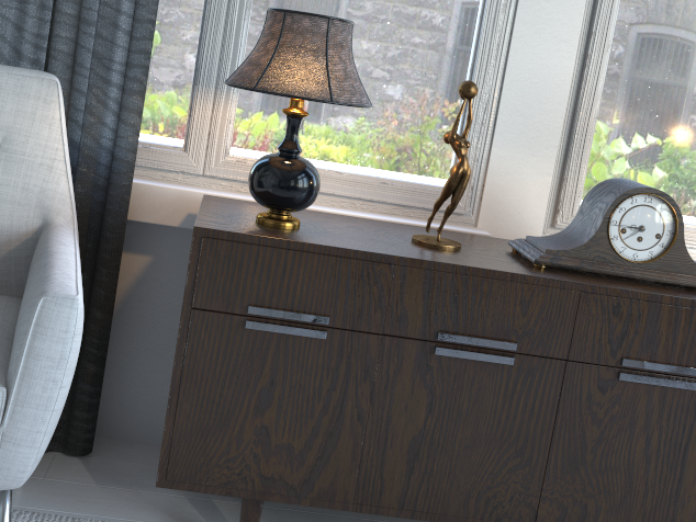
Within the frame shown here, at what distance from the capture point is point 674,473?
1.87 metres

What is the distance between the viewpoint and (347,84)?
1710 millimetres

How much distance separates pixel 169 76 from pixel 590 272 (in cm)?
99

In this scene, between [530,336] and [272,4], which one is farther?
[272,4]

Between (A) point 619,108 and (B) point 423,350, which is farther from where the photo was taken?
(A) point 619,108

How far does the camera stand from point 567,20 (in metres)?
2.16

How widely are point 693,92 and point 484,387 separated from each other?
0.94 meters

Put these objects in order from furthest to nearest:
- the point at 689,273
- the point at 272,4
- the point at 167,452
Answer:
the point at 272,4 → the point at 689,273 → the point at 167,452

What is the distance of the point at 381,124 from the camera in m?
2.19

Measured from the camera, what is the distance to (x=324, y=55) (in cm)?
169

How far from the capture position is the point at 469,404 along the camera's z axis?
1.80 meters

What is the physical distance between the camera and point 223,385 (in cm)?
175

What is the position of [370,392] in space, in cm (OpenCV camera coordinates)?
(4, 23, 178)

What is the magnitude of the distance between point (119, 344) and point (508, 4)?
3.82ft

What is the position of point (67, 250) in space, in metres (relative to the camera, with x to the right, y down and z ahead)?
(-0.49, -0.02, 1.68)

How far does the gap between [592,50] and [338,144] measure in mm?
604

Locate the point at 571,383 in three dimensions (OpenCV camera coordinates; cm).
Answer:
(40, 22, 181)

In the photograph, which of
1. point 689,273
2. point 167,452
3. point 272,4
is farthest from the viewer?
point 272,4

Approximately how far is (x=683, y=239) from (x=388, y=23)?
779 mm

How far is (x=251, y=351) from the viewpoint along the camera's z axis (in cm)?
174

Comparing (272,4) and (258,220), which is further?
(272,4)

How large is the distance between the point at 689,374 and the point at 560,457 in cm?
28

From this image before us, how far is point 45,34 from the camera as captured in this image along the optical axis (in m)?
1.91
